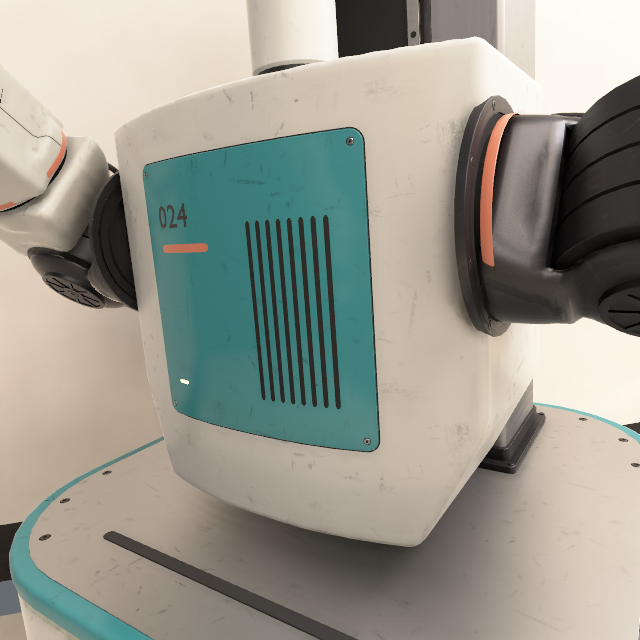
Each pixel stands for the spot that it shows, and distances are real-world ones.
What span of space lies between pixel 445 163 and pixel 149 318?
0.27 m

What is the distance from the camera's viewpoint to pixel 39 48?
671mm

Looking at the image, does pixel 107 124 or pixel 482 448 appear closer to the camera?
pixel 482 448

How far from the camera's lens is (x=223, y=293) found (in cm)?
35.4

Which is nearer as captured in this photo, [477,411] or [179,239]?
[477,411]

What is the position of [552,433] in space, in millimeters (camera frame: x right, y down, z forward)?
(241, 118, 540)

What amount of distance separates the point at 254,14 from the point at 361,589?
0.39 meters

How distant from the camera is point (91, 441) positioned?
767mm

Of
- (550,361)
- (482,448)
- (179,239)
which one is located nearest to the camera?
(482,448)

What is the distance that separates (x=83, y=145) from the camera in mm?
438

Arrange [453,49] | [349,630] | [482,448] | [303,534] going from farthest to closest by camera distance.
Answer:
[303,534]
[482,448]
[349,630]
[453,49]

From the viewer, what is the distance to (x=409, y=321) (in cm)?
30.1

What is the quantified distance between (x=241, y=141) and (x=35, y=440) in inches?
24.78

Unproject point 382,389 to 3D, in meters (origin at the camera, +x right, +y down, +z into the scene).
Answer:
(0.038, 0.042, 0.314)

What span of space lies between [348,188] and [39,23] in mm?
610

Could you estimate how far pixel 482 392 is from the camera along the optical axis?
0.988ft

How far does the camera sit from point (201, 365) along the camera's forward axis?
1.257ft

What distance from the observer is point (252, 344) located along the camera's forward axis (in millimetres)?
348

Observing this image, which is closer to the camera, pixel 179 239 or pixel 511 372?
pixel 511 372

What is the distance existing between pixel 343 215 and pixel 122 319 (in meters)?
0.54

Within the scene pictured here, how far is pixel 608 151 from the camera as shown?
0.792ft

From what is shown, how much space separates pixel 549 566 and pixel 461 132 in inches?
11.03

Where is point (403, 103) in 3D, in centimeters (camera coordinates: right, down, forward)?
(4.5, -11.6, 27.8)
